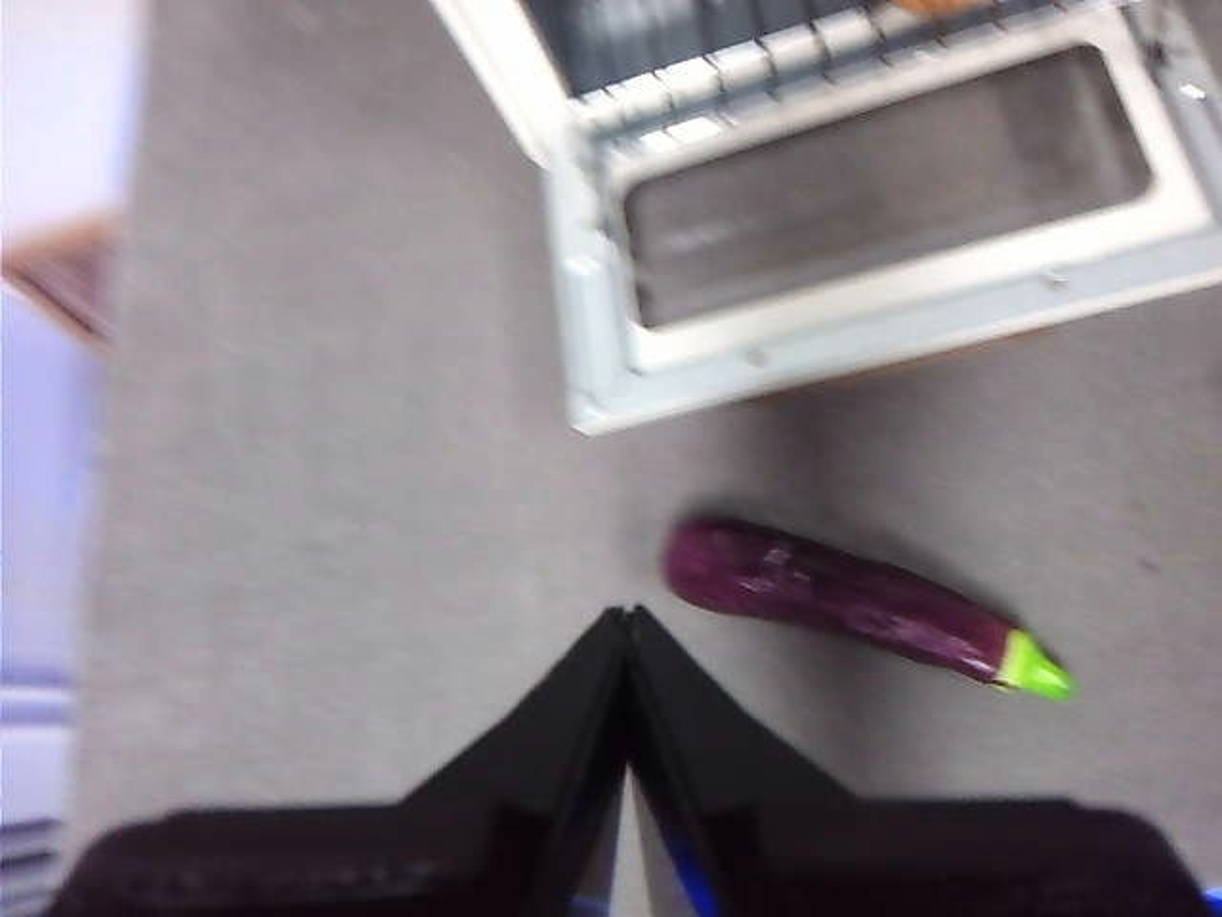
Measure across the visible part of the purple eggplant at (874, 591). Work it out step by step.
Actual size ≈ 3.5 cm
Edge pixels: (862, 641), (883, 561)
Size in pixels = √((883 - 862)² + (641 - 561)²) = 83 px
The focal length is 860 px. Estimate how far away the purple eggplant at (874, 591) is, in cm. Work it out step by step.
Distance from the camera = focal length × actual size / size in pixels = 860 × 3.5 / 83 = 36.3 cm
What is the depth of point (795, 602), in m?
0.356
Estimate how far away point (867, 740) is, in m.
0.373
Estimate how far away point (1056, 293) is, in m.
0.351
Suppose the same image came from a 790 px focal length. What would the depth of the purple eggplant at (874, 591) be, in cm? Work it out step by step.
Distance from the camera = focal length × actual size / size in pixels = 790 × 3.5 / 83 = 33.3 cm
